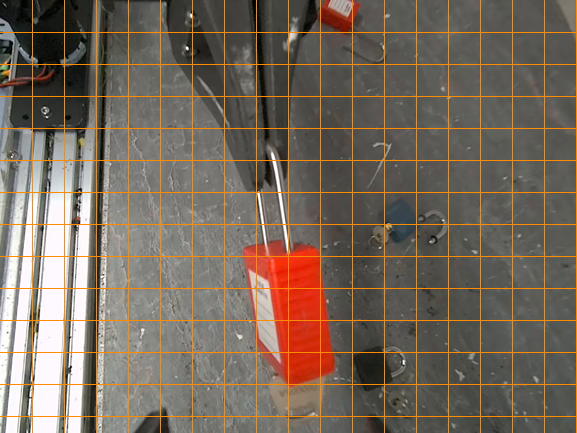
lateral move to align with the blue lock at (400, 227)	Right: 0.156 metres.
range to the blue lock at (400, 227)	0.409 metres.
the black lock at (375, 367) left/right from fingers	Right: 0.111 metres.
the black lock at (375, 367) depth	0.360 metres.
